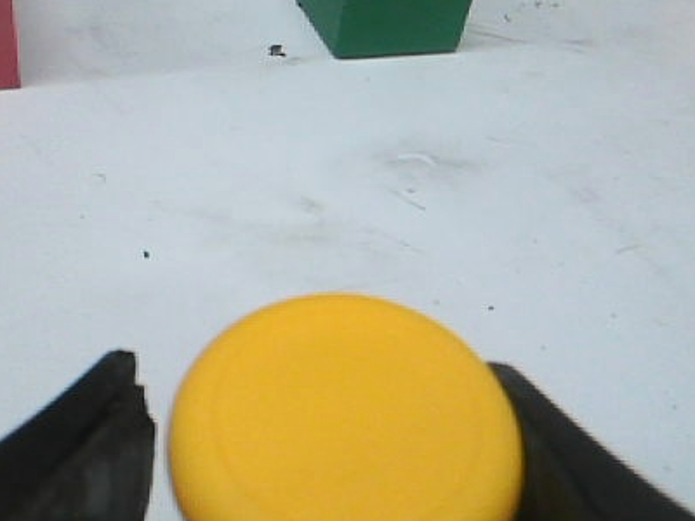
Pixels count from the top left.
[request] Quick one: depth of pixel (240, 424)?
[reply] 9.0 cm
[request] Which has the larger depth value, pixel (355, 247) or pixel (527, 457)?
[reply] Pixel (355, 247)
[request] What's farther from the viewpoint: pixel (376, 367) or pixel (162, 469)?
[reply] Pixel (162, 469)
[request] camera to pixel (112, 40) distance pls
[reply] 27.3 cm
